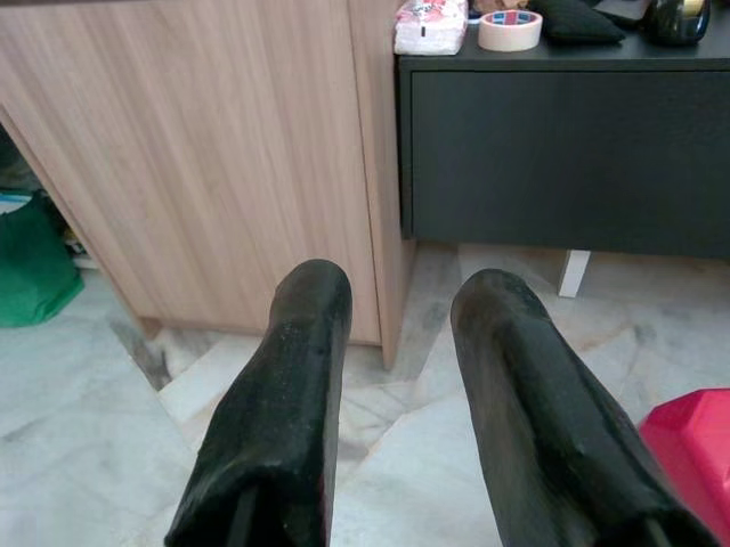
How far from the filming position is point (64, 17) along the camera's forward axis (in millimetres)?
565

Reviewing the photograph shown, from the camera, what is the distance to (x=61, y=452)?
88.3 cm

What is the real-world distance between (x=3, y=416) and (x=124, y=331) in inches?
10.93

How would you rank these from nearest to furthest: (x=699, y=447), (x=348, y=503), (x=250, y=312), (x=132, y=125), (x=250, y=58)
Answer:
(x=699, y=447)
(x=250, y=58)
(x=132, y=125)
(x=348, y=503)
(x=250, y=312)

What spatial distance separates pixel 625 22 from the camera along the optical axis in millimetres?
720

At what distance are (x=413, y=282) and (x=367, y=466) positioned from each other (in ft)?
1.56

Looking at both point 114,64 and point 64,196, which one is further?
point 64,196

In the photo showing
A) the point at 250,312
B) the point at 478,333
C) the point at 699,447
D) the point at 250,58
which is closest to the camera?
the point at 478,333

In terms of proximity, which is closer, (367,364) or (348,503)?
(348,503)

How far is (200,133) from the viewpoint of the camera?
0.65 meters

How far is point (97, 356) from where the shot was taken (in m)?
1.05

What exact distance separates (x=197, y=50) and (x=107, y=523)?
2.526ft

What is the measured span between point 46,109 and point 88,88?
0.318 ft

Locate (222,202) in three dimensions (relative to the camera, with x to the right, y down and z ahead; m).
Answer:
(-0.229, -0.112, 0.727)

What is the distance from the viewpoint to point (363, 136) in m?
0.60

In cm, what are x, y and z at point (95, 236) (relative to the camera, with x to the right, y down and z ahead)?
(-50.5, -6.8, 84.8)

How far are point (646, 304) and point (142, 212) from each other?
1.06 metres

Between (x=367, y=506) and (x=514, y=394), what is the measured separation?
2.602 ft

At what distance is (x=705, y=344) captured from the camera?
37.44 inches

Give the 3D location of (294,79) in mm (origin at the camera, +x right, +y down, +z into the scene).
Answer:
(-90, -237, 561)

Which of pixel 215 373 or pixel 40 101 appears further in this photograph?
pixel 215 373

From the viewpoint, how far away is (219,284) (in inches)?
34.40

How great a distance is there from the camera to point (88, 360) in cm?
104.3
